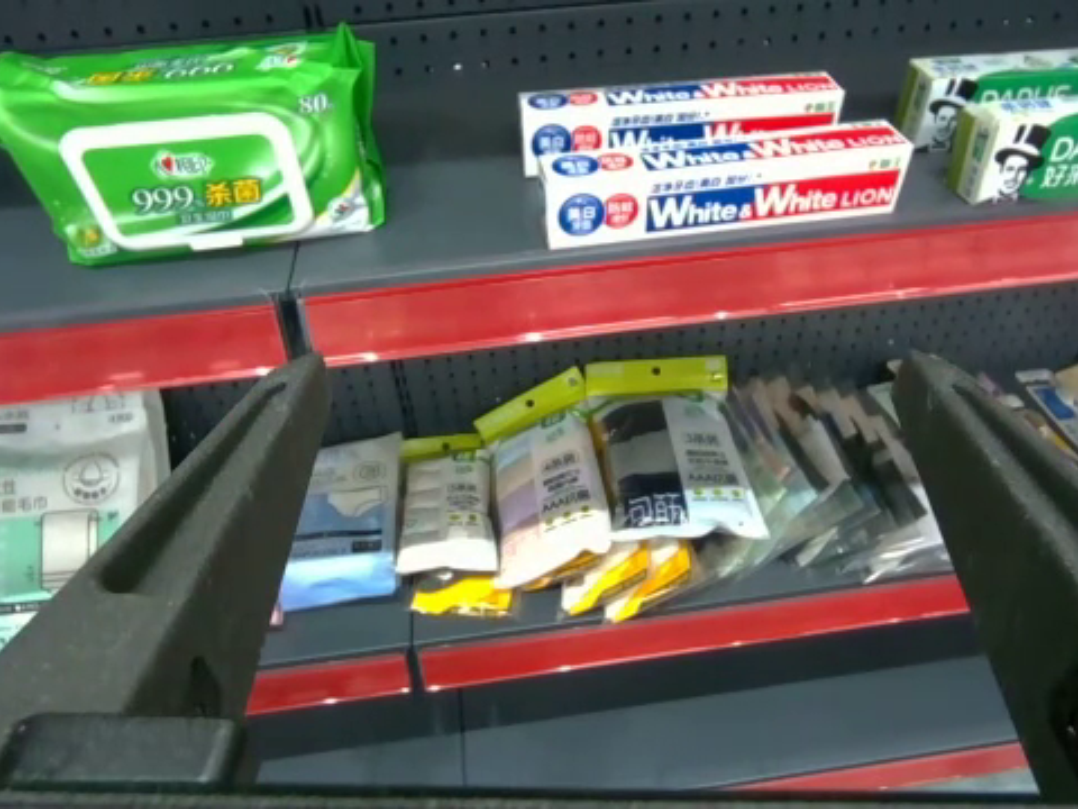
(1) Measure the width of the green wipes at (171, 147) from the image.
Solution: About 11.3 centimetres.
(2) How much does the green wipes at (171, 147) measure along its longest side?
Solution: Probably 18.5 centimetres.
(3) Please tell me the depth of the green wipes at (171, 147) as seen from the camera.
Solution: Looks like 38.9 centimetres.
